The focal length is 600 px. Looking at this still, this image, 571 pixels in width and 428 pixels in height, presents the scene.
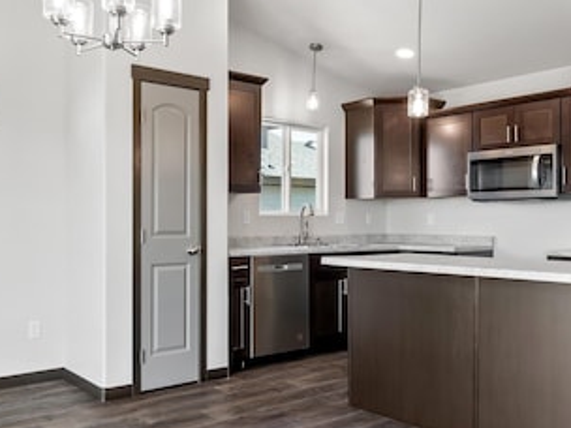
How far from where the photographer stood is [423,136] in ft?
20.1

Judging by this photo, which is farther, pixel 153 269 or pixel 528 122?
pixel 528 122

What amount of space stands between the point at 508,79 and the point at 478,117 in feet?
1.66

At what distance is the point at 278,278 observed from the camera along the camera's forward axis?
16.3ft

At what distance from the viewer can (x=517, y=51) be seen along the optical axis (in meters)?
5.26

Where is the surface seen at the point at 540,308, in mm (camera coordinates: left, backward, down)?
(-1184, -2889, 448)

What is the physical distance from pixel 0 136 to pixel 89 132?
2.10 feet

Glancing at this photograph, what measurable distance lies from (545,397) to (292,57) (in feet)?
13.3

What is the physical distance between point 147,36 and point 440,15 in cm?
273

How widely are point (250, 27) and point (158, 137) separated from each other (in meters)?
1.90

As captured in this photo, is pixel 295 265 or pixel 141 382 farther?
pixel 295 265

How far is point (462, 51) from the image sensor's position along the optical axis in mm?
5381

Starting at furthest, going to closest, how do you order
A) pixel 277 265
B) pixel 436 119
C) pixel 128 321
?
pixel 436 119, pixel 277 265, pixel 128 321

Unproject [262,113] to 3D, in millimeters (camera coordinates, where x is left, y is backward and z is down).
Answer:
(225, -5481, -910)

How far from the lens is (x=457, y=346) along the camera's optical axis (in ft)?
10.5

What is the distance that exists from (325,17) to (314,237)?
2.13 metres

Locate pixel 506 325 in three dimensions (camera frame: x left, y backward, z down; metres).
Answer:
(-1.07, -3.01, 0.55)

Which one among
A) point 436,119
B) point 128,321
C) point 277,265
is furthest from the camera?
point 436,119

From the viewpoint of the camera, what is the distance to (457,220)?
245 inches

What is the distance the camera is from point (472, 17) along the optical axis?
4.78m

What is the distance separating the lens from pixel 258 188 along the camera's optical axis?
5.21 meters

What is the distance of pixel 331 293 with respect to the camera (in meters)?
5.37

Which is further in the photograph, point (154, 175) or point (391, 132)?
point (391, 132)
